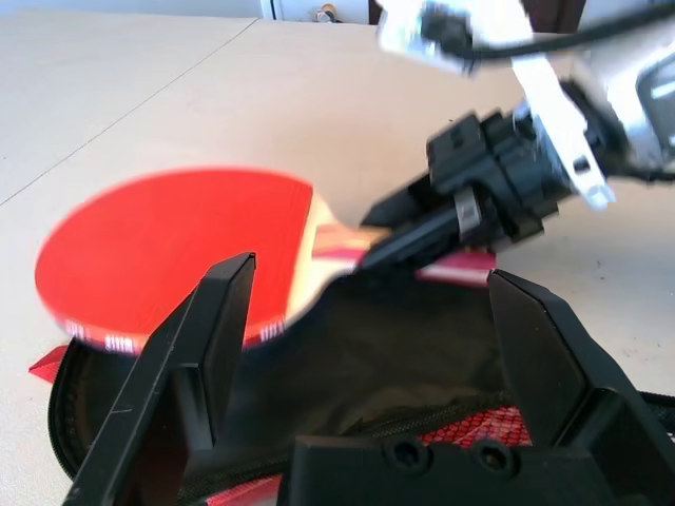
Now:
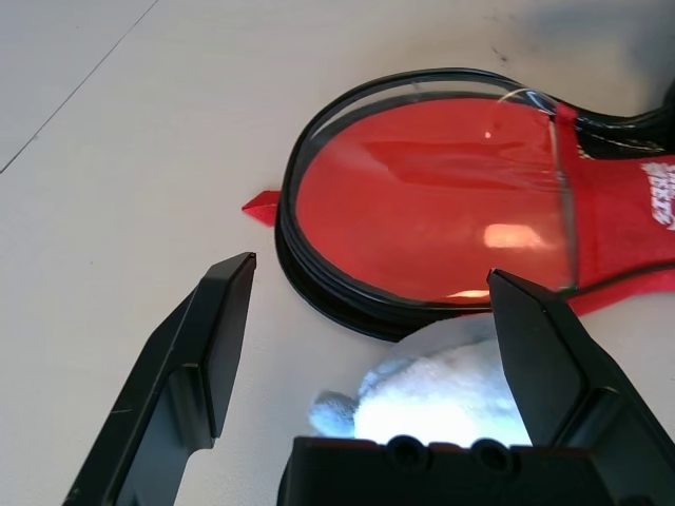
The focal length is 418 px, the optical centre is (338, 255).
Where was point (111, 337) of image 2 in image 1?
out of view
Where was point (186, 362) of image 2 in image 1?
on the gripper
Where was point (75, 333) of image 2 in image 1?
out of view
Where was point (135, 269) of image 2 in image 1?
out of view
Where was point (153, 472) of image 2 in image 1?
on the gripper
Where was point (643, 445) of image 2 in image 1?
on the gripper
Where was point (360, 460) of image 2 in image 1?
on the gripper
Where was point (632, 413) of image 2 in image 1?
on the gripper
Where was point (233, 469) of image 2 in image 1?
out of view
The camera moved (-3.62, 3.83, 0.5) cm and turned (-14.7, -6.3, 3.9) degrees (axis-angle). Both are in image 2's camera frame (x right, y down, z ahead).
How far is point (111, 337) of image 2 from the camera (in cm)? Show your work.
In image 1: out of view, so can't triangulate
Depth ~ 24.0 cm
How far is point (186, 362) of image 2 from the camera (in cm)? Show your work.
In image 1: it moves with the camera, so can't triangulate
Depth ~ 7.8 cm
